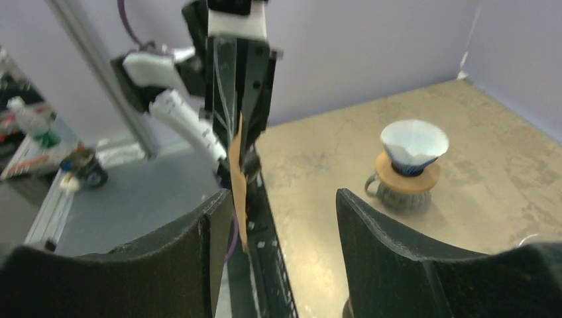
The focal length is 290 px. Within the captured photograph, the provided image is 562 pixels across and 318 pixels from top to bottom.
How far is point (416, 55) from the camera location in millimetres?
876

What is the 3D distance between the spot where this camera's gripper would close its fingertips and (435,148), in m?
0.431

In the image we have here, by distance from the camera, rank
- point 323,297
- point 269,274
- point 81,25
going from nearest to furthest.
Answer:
point 323,297 → point 269,274 → point 81,25

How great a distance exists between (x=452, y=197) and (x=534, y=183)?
177mm

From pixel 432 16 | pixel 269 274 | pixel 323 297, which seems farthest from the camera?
pixel 432 16

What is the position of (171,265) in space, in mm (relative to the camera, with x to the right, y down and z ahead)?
(-28, 25, 69)

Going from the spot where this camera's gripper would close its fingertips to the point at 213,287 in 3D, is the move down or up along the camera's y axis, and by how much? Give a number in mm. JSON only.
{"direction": "down", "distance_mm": 32}

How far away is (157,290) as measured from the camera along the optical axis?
0.206 ft

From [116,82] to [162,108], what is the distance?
8.89 inches

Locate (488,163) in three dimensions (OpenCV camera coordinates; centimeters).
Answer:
(47.4, 0.0, 66.7)

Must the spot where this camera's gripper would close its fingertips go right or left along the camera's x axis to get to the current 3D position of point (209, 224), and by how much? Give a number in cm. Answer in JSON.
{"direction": "left", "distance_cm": 2.6}

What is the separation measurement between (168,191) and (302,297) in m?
0.437

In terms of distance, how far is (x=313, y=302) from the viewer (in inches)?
20.06

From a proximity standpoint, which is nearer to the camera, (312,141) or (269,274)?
(269,274)

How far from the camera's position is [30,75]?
78.2cm

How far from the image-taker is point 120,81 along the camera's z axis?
1.825ft

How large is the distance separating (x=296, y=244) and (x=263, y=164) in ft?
0.846

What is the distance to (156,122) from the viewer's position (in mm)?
819

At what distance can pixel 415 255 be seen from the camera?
0.063m

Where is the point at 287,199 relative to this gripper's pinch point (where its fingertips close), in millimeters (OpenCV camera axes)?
(5, 68, 530)

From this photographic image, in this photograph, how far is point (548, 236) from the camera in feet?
1.741

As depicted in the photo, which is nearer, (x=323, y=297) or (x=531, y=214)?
(x=323, y=297)

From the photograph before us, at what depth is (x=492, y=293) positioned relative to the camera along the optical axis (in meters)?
0.041

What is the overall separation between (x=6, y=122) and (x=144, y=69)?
3.716ft

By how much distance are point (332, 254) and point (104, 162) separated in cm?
72.9

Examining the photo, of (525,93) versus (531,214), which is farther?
(525,93)

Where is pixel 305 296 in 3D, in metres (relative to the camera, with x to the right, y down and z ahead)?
(0.035, 0.240, 0.519)
